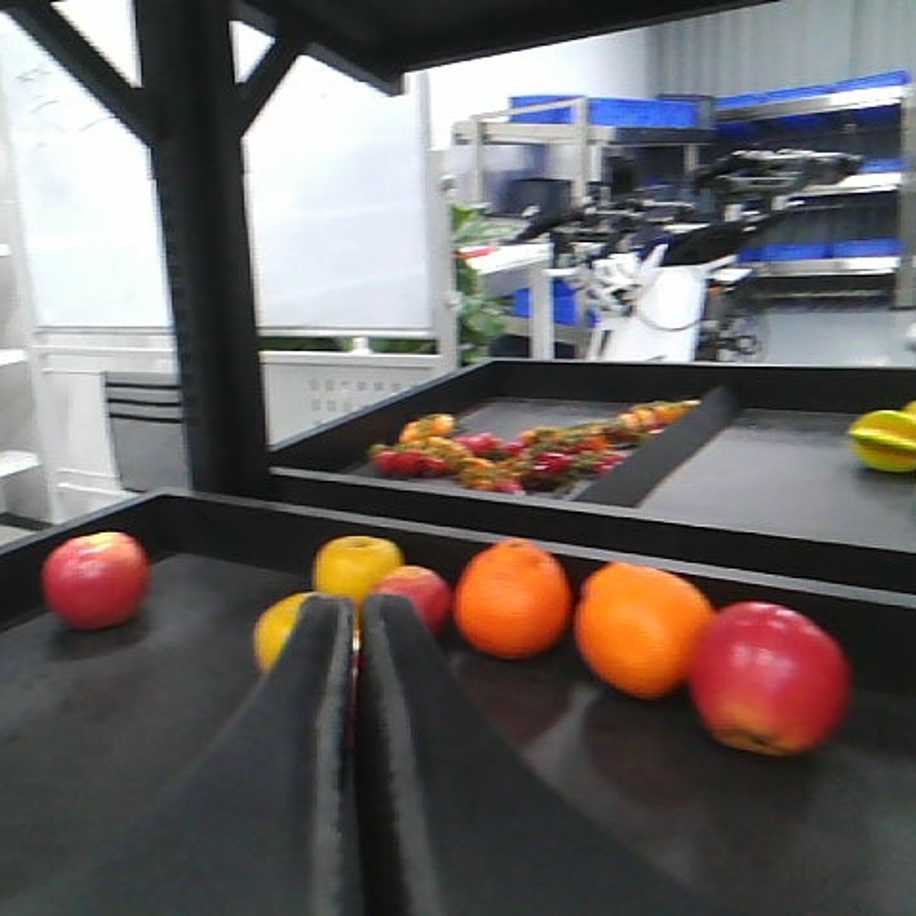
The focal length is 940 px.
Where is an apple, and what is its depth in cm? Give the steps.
Pixel: (768, 672)
Edges: (756, 750), (784, 607)
Apparent size = √((784 - 756)² + (750 - 607)²) = 146 px
Actual size ≈ 9.2 cm
Distance from the camera = focal length · actual size / apparent size = 940 · 9.2 / 146 = 59.2 cm
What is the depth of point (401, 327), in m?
1.721
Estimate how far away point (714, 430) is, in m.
1.370
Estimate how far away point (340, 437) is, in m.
1.350
